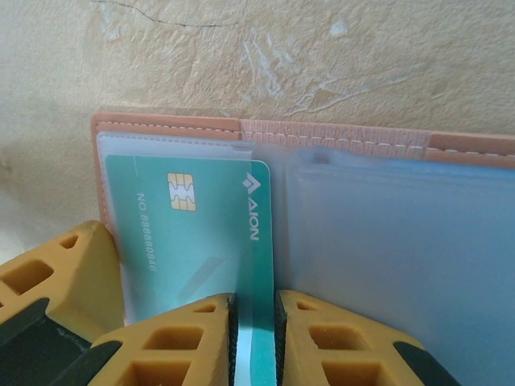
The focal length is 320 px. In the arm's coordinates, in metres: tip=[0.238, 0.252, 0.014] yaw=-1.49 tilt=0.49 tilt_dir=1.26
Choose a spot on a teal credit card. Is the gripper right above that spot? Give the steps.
Teal credit card: at (191, 217)
Where the gripper would land: (257, 305)
Offset right in the picture ≈ -0.020 m
Offset up in the picture ≈ 0.025 m
Picture right, in the arm's axes = (cos(yaw), sin(yaw)) = (cos(-1.49), sin(-1.49)) = (0.081, -0.997)
Picture up, in the arm's axes = (-sin(yaw), cos(yaw)) = (0.997, 0.081)
Move = offset right × picture right + offset up × picture up = -0.020 × (0.081, -0.997) + 0.025 × (0.997, 0.081) = (0.023, 0.022) m
New position = tip + move = (0.238, 0.252) + (0.023, 0.022) = (0.261, 0.274) m
Distance to move = √(0.023² + 0.022²) = 0.032 m
Lined up (within 0.02 m)? 0.032 ≥ 0.02, so no
